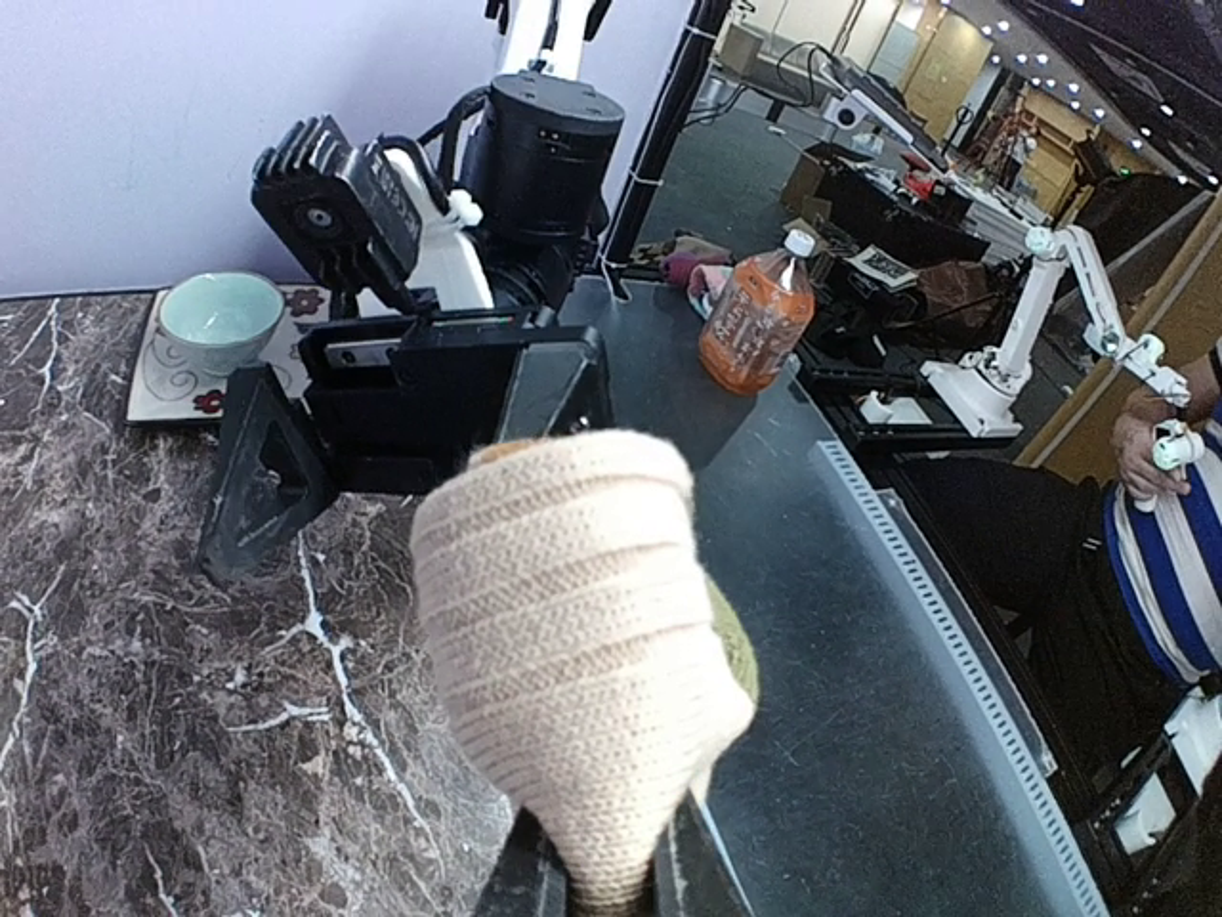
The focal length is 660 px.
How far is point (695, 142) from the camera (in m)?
3.622
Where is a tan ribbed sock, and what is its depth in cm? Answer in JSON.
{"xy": [592, 696], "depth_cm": 7.5}
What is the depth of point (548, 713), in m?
0.075
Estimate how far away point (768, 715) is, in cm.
47.7
